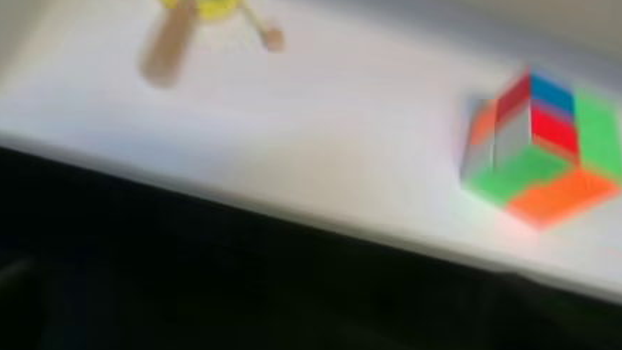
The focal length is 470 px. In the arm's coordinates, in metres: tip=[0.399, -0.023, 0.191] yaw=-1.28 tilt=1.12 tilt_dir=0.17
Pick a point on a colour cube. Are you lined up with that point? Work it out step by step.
Colour cube: at (543, 162)
Spot straight below the gripper: (201, 349)
Offset right in the image ≈ 0.144 m
Offset up in the image ≈ 0.082 m
Image right, in the arm's axes = (cos(yaw), sin(yaw)) = (cos(-1.28), sin(-1.28)) = (0.287, -0.958)
Image up, in the arm's axes = (-sin(yaw), cos(yaw)) = (0.958, 0.287)
Move = offset right × image right + offset up × image up = 0.144 × (0.287, -0.958) + 0.082 × (0.958, 0.287) = (0.120, -0.114) m
Goal = tip + move = (0.399, -0.023) + (0.120, -0.114) = (0.519, -0.137) m
Distance to move = √(0.120² + (-0.114)²) = 0.166 m
Lined up (within 0.02 m)? 0.166 ≥ 0.02, so no
